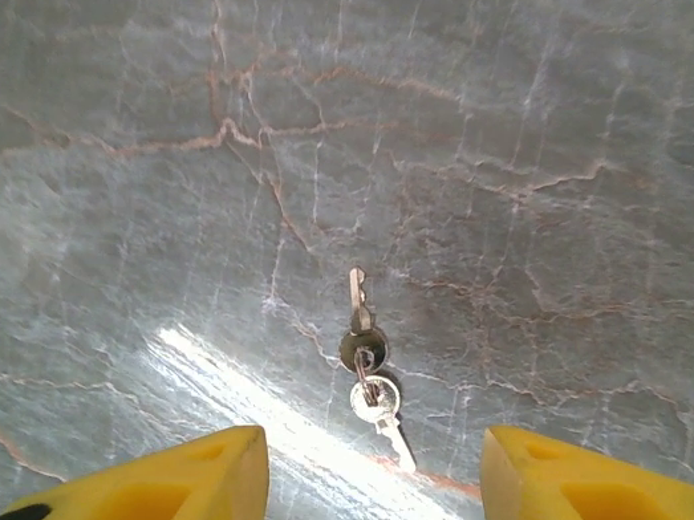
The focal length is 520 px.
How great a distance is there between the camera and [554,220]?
5.39 inches

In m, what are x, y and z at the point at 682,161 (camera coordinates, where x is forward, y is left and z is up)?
(0.129, -0.087, 0.026)

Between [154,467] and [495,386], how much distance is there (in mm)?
96

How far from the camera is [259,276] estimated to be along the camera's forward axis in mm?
157

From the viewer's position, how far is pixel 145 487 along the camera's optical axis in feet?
0.239

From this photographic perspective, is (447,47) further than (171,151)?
No

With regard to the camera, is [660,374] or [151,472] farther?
[660,374]

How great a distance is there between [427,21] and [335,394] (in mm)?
110

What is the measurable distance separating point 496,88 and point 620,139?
35mm

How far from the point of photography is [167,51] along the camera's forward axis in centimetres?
16.0

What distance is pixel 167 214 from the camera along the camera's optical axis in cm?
16.3

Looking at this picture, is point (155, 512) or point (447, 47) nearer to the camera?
point (155, 512)

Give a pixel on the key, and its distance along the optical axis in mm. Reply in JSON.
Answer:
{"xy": [362, 346], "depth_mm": 151}

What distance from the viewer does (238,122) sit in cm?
15.6

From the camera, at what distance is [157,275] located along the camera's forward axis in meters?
0.165

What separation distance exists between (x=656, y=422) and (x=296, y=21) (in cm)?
15.0

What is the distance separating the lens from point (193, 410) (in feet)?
0.539

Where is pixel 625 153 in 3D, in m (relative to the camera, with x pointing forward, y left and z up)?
(0.132, -0.073, 0.028)
